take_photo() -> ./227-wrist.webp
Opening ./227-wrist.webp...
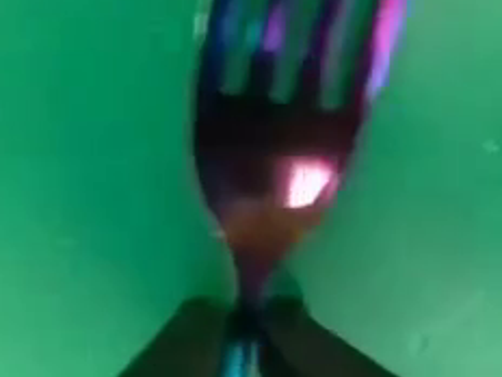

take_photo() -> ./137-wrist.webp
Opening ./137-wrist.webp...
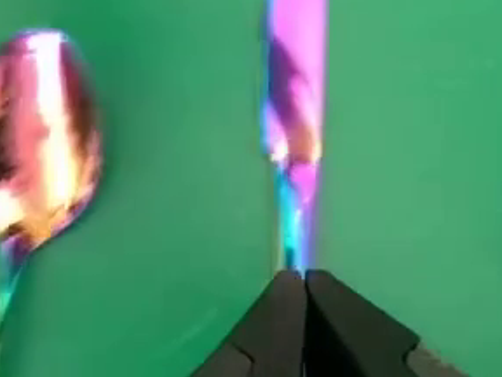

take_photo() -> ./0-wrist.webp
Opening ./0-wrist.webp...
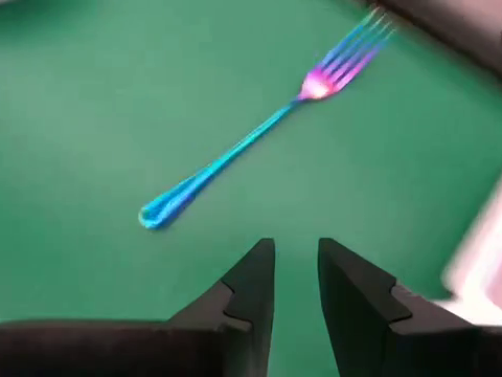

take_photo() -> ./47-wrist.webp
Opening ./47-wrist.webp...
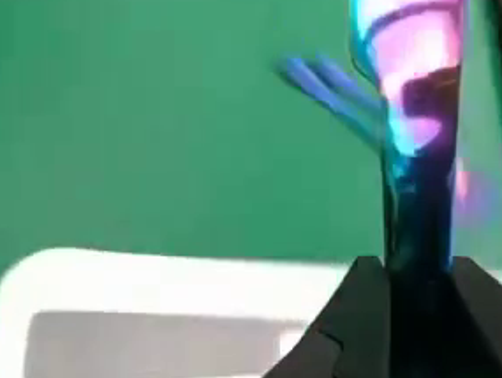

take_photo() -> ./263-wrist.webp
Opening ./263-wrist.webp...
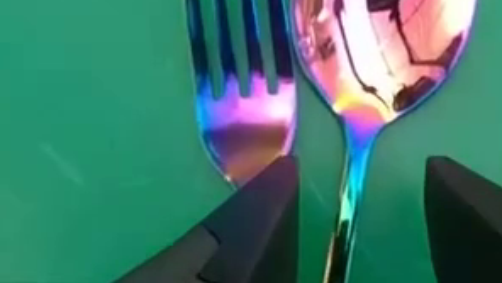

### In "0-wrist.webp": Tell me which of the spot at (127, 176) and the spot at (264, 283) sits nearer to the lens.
The spot at (264, 283)

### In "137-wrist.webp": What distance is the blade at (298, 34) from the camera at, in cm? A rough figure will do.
19 centimetres

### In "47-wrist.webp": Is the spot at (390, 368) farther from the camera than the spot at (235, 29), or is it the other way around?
The spot at (235, 29)

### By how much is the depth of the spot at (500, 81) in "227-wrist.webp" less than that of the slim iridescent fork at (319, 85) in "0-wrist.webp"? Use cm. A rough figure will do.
13 centimetres

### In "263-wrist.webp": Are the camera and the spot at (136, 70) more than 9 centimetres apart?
Yep

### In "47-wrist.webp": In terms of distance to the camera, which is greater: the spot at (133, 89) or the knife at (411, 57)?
The spot at (133, 89)

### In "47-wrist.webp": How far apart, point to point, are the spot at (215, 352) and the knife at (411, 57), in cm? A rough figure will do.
24 centimetres

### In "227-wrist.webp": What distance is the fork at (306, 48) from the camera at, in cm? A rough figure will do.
9 centimetres

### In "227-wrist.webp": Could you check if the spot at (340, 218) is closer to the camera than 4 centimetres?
Nope

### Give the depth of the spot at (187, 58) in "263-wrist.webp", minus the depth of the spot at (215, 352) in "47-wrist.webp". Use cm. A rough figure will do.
-16 centimetres

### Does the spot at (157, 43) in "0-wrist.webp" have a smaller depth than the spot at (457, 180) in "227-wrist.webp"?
Nope

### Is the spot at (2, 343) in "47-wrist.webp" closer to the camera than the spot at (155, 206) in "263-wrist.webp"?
Nope

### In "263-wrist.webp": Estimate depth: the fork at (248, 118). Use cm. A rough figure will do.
12 centimetres

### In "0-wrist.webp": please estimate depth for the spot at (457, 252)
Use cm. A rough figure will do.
20 centimetres

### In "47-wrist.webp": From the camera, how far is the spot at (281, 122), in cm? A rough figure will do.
36 centimetres

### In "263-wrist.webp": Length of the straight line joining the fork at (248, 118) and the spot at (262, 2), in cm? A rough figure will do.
3 centimetres

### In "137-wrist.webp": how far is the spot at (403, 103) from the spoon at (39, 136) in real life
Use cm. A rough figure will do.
11 centimetres

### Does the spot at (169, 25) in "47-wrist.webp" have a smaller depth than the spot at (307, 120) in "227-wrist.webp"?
Nope

